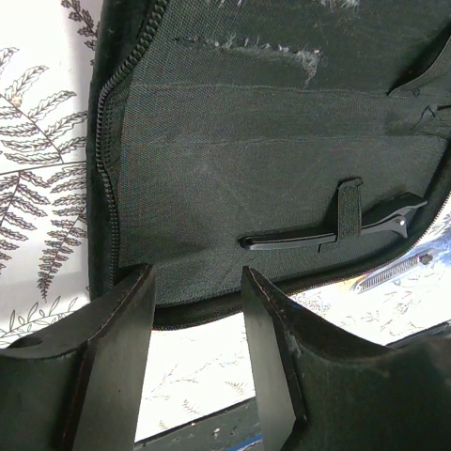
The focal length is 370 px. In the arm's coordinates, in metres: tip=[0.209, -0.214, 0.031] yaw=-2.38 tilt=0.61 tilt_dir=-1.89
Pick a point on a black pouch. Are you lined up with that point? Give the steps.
Black pouch: pixel (276, 122)
Spot straight below the gripper: (185, 259)
Offset right in the picture: about 0.041 m
Offset up in the picture: about 0.052 m
Picture right, in the arm's axes = (cos(yaw), sin(yaw)) = (cos(-2.38), sin(-2.38)) = (-0.724, -0.690)
Picture up, in the arm's axes = (-sin(yaw), cos(yaw)) = (0.690, -0.724)
Move = offset right * picture right + offset up * picture up = 0.041 * (-0.724, -0.690) + 0.052 * (0.690, -0.724) = (0.006, -0.066) m
New position = tip + move = (0.209, -0.214) + (0.006, -0.066) = (0.215, -0.280) m
Distance to move = sqrt(0.006^2 + (-0.066)^2) = 0.066 m
Lined up (within 0.02 m)? 0.066 >= 0.02, so no
